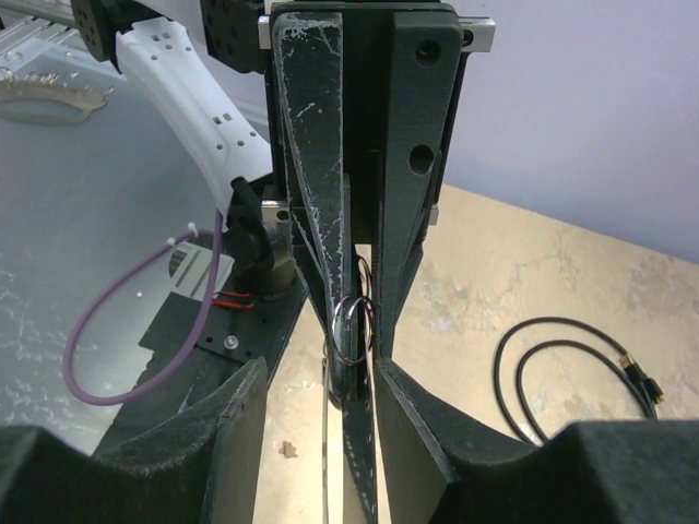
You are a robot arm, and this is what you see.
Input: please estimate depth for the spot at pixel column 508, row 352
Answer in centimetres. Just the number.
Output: 51.3
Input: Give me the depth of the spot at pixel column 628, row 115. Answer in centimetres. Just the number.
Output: 56.9
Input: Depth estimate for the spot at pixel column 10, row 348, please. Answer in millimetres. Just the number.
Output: 411
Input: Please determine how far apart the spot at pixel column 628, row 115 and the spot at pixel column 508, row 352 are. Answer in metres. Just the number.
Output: 0.317
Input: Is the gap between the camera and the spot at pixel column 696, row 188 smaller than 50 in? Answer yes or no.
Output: Yes
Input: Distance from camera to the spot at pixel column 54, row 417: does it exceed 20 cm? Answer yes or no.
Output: Yes
